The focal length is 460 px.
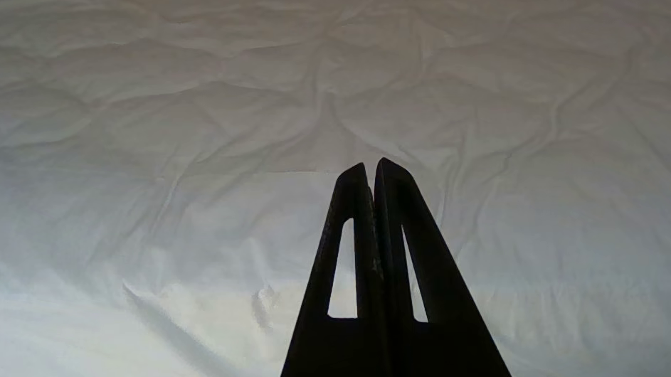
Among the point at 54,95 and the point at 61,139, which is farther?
the point at 54,95

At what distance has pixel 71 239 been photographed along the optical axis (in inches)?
18.04

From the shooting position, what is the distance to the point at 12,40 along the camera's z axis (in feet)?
2.498

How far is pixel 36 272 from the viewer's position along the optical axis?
44.6 cm

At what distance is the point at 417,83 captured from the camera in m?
0.638

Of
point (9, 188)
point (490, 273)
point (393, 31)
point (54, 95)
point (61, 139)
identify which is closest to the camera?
point (490, 273)

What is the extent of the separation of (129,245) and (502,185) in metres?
0.386

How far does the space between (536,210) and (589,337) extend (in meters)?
0.133

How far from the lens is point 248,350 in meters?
0.445

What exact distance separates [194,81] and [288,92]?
0.465 feet

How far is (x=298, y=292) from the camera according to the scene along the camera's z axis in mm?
425

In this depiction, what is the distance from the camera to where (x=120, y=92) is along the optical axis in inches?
25.10

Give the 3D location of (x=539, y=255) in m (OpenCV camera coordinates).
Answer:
(0.194, 0.064, 0.439)

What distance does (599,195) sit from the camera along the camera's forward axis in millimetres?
476

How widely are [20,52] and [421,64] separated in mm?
629

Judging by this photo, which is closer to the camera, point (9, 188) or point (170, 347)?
point (170, 347)

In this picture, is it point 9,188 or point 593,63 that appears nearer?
point 9,188

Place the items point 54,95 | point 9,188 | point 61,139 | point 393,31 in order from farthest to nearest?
1. point 393,31
2. point 54,95
3. point 61,139
4. point 9,188

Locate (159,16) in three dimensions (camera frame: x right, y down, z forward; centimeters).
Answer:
(-31.4, -30.6, 82.6)

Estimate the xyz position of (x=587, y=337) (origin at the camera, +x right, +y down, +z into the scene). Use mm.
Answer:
(247, 146, 449)

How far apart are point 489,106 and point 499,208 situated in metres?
0.180

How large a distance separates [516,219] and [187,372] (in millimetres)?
368

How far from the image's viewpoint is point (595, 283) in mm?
429
